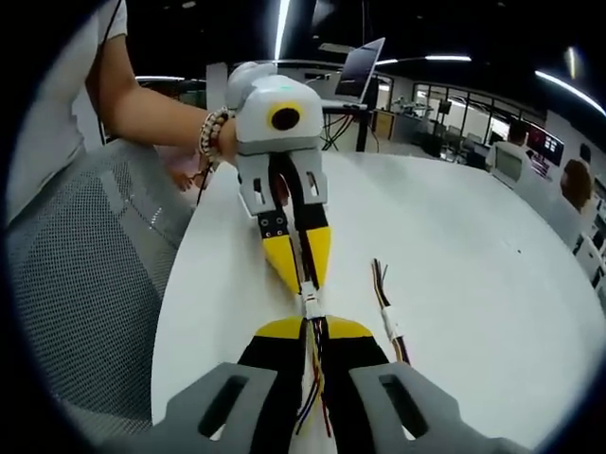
Which has the larger depth value, the spot at pixel [431, 168] or the spot at pixel [373, 220]?

The spot at pixel [431, 168].

Which has the larger depth value, the spot at pixel [449, 97] or the spot at pixel [207, 207]?

The spot at pixel [449, 97].

Which has the larger depth value, the spot at pixel [439, 131] or the spot at pixel [169, 206]?

The spot at pixel [439, 131].

What distance is the spot at pixel [398, 254] from the camera at? Measure in inches. Write numbers in words.

Nine inches.

